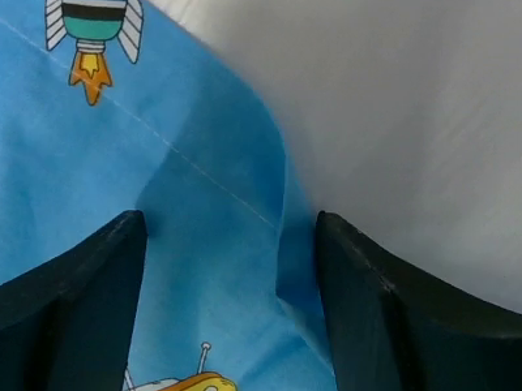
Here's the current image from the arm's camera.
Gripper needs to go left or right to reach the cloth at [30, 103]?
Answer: Left
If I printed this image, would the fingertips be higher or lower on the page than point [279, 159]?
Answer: Lower
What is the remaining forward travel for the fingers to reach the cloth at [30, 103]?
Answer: 1 inch
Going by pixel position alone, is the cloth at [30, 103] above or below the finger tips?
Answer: Above
